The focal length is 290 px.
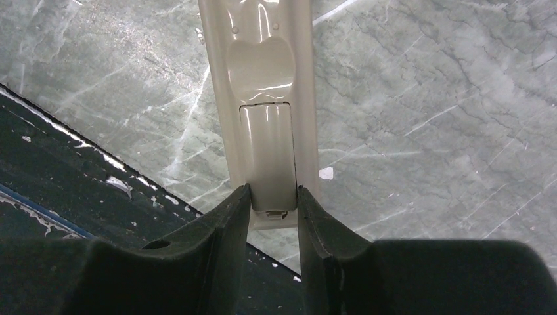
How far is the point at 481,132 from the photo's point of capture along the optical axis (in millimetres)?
161

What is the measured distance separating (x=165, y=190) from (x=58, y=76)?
84mm

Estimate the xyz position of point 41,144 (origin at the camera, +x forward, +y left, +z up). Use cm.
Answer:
(16.6, 14.3, 0.7)

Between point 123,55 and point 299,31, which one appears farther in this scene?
point 123,55

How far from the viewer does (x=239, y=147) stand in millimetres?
142

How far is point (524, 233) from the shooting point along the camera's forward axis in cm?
18.9

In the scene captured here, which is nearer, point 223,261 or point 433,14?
point 223,261

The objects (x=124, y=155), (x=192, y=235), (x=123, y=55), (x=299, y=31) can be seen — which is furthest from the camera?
(x=124, y=155)

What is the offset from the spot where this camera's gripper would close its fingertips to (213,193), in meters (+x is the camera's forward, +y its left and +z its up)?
(0.029, 0.038, -0.005)

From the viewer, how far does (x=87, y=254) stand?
0.106 feet

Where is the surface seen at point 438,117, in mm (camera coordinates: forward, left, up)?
(158, -86, 21)

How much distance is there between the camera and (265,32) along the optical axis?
0.120 metres

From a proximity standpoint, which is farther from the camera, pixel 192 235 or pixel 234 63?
pixel 234 63

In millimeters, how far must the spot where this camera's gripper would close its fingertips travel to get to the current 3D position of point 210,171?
46

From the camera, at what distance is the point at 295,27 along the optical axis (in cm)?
12.2

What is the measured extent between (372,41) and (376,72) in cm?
1.6

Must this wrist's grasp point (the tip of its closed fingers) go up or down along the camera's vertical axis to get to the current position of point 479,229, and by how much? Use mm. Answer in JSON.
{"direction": "down", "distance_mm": 30}

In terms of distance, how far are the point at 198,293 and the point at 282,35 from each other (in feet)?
0.338

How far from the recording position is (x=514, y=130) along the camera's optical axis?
0.526 feet

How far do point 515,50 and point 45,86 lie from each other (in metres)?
0.248

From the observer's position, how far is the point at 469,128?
16.0 centimetres

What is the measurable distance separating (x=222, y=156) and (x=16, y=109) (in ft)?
0.382

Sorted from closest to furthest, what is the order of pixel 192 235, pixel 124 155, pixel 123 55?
pixel 192 235, pixel 123 55, pixel 124 155

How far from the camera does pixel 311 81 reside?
132 mm

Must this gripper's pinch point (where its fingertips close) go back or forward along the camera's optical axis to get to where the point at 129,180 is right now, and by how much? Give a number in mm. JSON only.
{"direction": "forward", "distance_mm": 26}

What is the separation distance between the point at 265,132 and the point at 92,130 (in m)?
0.105

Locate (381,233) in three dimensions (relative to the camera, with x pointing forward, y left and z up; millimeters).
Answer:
(190, -66, -52)
